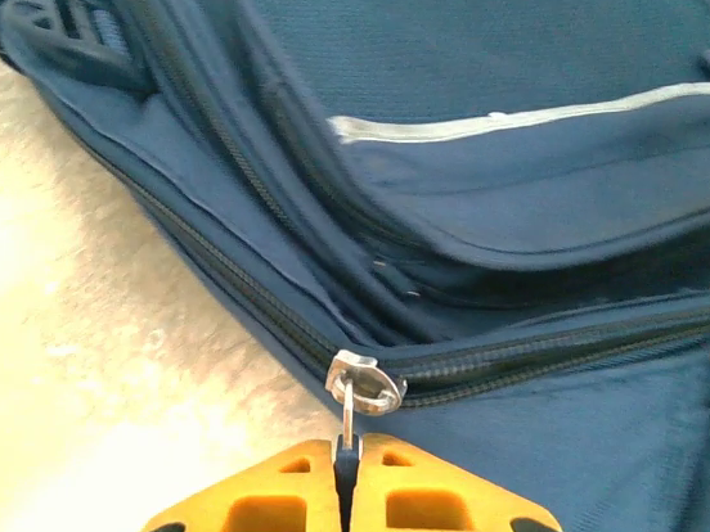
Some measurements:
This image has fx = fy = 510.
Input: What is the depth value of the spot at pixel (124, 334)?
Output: Depth: 0.184 m.
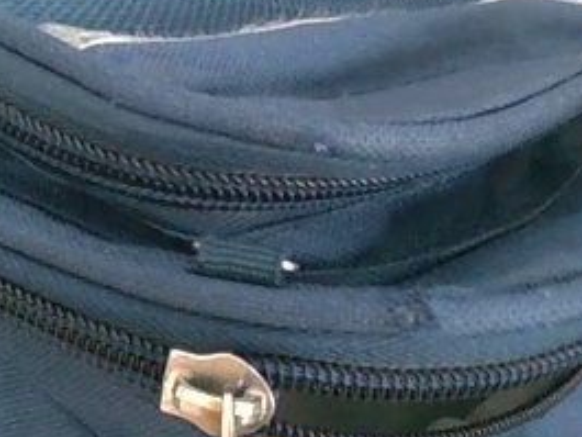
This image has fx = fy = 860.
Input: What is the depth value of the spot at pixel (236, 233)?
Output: Depth: 0.111 m.
